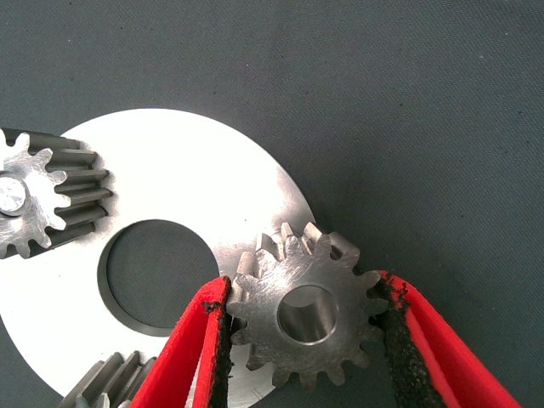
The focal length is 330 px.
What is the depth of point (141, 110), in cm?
12.6
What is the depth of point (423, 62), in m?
0.13
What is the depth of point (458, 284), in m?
0.14
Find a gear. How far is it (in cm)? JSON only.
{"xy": [301, 337], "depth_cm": 8.3}
